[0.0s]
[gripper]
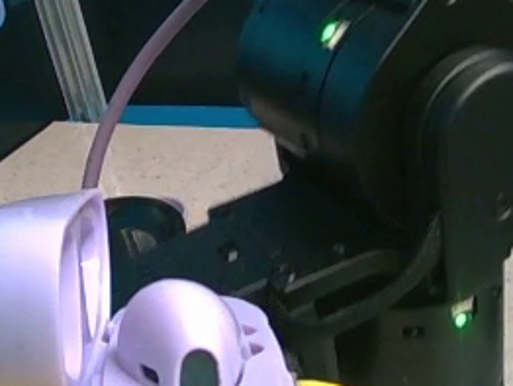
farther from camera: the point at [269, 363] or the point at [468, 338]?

The point at [468, 338] is the farther one.

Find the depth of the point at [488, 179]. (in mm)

Looks like 175 mm.

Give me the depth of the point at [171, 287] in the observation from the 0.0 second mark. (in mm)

I'd estimate 79 mm.

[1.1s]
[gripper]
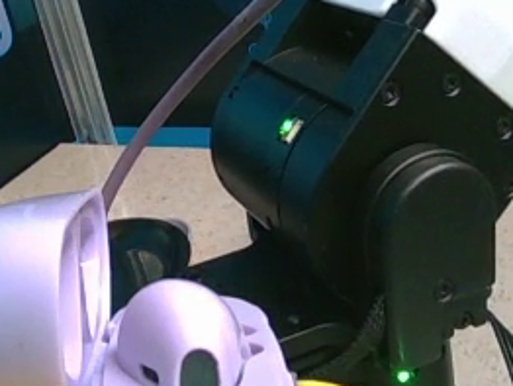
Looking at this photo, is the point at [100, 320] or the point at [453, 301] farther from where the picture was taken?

Looks like the point at [453, 301].

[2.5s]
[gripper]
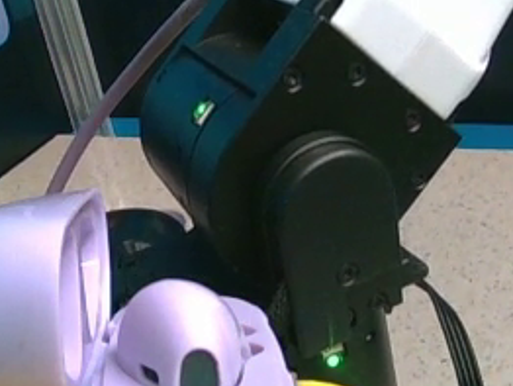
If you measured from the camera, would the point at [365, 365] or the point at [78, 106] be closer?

The closer one is the point at [365, 365].

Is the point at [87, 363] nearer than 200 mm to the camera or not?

Yes

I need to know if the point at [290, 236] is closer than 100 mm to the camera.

No

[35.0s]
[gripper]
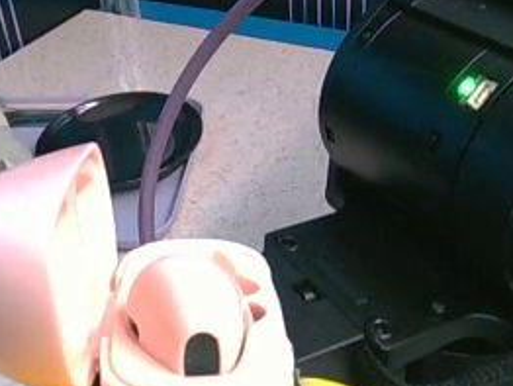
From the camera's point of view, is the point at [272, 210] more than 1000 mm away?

No

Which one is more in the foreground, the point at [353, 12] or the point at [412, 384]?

The point at [412, 384] is closer.

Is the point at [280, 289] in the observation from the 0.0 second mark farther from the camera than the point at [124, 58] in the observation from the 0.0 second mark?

No

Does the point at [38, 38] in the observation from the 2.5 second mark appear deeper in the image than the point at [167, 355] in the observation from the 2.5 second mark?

Yes

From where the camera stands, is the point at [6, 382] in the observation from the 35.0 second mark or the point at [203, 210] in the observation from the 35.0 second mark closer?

The point at [6, 382] in the observation from the 35.0 second mark is closer to the camera.

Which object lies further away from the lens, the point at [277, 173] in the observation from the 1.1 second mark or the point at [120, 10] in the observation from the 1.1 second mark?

The point at [120, 10] in the observation from the 1.1 second mark, it's more distant.

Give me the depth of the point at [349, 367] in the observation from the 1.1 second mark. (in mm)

Estimated at 216 mm.

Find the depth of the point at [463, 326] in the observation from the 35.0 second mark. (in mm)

182 mm.

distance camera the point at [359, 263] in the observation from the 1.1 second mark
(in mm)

It's about 194 mm away.

